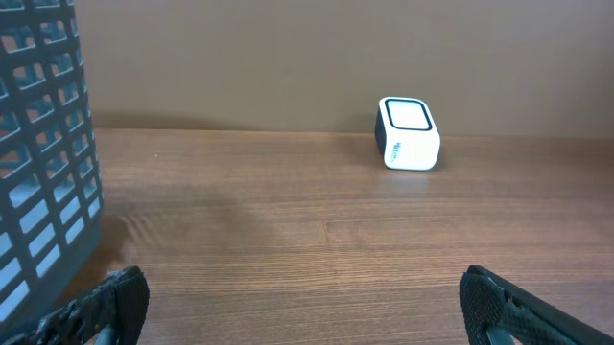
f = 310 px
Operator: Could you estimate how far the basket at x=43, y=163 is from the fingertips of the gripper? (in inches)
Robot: 9.6 inches
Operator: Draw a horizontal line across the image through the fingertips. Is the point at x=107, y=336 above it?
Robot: no
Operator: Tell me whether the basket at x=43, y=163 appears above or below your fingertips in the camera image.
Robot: above
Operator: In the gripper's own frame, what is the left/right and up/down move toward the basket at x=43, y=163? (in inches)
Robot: 7.8 inches to the left / 0.9 inches down
